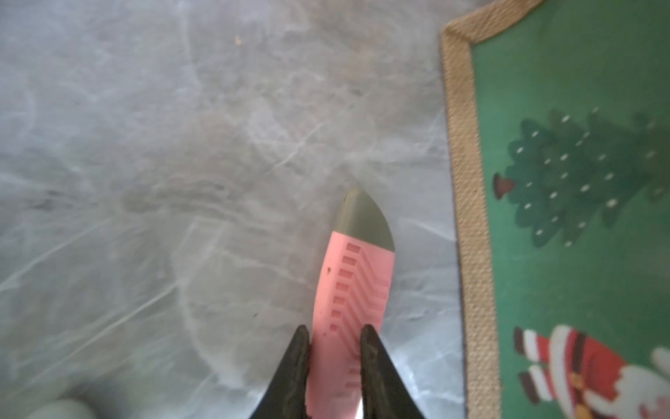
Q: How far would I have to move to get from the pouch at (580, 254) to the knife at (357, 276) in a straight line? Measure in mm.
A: 92 millimeters
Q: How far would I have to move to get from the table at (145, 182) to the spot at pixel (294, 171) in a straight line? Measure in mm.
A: 67 millimeters
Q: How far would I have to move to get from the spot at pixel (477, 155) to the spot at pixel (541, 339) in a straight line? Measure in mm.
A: 86 millimeters
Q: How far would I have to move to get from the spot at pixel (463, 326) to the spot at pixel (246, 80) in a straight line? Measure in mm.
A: 161 millimeters
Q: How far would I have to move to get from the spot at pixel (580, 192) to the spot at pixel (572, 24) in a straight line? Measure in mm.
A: 66 millimeters
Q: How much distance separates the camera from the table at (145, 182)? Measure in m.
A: 0.106 meters
